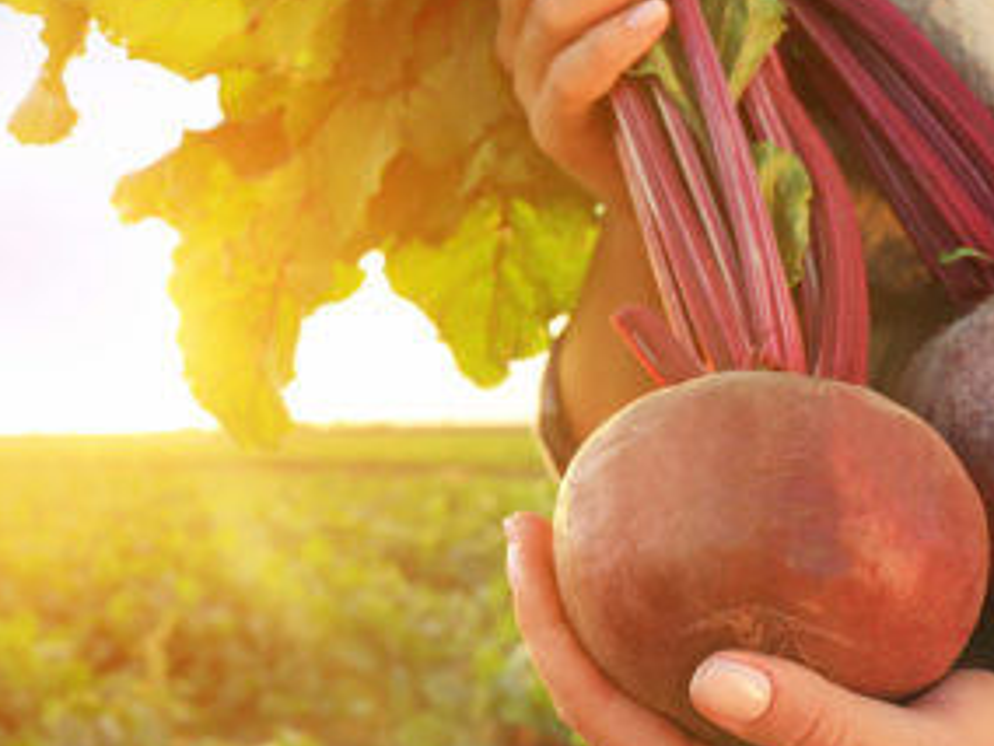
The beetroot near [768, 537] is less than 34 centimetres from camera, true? no
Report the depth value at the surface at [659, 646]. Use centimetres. 45.1 centimetres
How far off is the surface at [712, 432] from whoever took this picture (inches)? 17.5 inches
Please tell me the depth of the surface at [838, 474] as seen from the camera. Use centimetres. 43.8 centimetres
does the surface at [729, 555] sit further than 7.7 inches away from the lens yes
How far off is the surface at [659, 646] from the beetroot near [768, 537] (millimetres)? 39 millimetres
